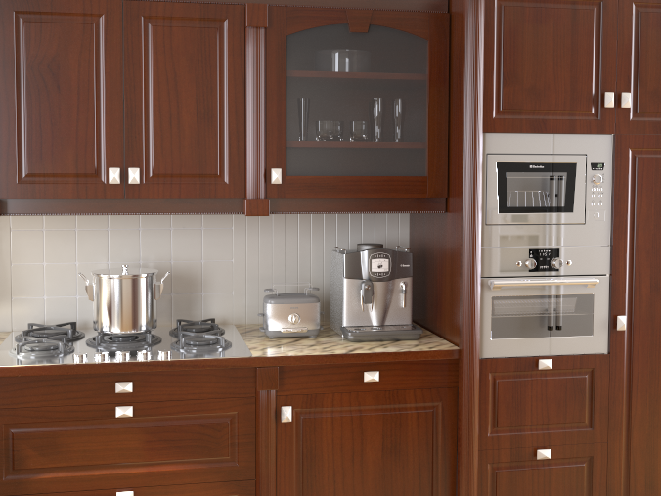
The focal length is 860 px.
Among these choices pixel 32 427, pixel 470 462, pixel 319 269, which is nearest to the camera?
pixel 32 427

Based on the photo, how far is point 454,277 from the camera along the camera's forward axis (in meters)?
2.97

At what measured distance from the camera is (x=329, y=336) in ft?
10.2

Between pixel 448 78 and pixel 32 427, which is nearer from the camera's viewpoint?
pixel 32 427

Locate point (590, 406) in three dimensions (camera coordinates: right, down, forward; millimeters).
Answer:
(907, 553, 3054)

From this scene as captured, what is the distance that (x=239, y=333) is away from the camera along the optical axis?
10.3 feet

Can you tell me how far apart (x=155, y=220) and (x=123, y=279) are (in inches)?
17.4

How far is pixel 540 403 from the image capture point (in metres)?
3.01

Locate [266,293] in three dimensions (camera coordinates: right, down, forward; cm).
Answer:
(-25, 17, 336)

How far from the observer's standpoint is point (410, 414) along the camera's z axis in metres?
2.91

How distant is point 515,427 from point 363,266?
76 cm

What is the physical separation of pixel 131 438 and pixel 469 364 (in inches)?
43.8

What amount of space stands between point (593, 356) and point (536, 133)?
0.80 metres

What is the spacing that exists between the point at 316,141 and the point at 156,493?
1.25 metres

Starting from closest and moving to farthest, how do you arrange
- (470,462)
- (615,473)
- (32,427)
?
(32,427) → (470,462) → (615,473)

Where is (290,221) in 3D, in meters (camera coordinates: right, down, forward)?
(-0.15, -0.10, 3.35)

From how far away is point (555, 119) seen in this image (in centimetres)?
293

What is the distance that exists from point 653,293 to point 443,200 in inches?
32.0

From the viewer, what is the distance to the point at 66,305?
320cm

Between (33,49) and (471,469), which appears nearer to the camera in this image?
(33,49)

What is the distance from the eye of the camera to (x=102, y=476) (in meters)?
2.71

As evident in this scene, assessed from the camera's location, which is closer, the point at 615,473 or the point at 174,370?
the point at 174,370

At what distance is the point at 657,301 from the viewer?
3069mm
